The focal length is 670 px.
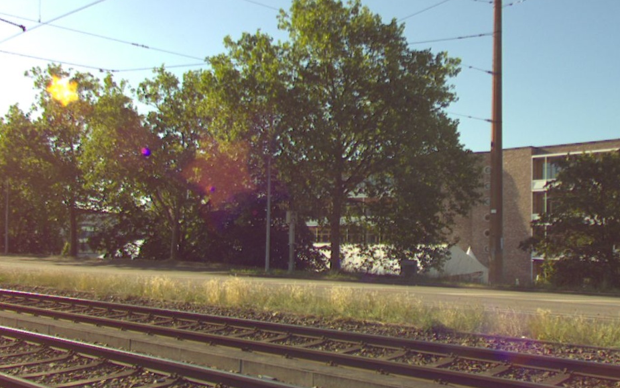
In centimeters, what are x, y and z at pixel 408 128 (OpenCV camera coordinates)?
(433, -279, 3008)

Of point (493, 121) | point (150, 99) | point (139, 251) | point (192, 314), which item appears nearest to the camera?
point (192, 314)

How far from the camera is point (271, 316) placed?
38.3ft

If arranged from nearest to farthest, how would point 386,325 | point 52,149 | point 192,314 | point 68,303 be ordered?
point 386,325 → point 192,314 → point 68,303 → point 52,149

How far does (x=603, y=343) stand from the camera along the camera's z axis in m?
8.83

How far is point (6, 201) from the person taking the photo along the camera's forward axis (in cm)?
5651

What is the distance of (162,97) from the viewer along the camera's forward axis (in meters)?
41.0

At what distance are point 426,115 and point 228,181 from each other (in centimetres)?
1114

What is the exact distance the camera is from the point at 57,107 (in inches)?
1900

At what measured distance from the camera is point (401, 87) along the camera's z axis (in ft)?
102

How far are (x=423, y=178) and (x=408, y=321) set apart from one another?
22.1 meters

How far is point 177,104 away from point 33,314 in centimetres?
2808

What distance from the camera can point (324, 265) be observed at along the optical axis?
40.6m

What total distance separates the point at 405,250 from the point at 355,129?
21.8ft

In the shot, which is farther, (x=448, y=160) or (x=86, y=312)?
(x=448, y=160)

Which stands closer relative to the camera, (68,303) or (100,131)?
(68,303)

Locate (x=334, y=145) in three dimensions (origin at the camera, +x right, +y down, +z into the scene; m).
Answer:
(1.09, -2.14, 30.62)

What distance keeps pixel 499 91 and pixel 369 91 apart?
306 inches

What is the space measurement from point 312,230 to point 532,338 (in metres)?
31.6

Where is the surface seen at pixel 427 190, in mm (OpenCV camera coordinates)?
(6153, -187, 35431)

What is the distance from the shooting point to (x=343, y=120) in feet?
103

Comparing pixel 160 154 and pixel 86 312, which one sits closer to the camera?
pixel 86 312

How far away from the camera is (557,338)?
8.98 meters
